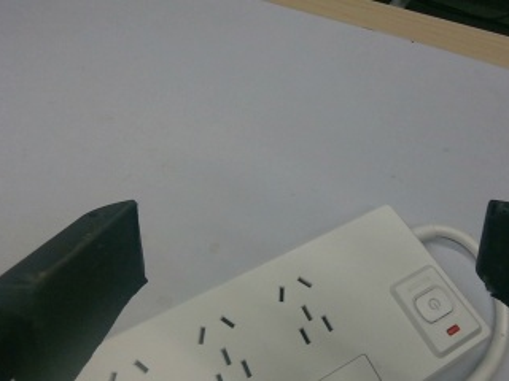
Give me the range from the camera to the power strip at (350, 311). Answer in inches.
Approximately 6.8 in.
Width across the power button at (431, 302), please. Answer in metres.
My estimate is 0.017 m.
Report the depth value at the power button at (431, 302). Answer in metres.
Depth: 0.174 m.
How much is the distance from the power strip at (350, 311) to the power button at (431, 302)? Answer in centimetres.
Somewhere around 4.1 cm.
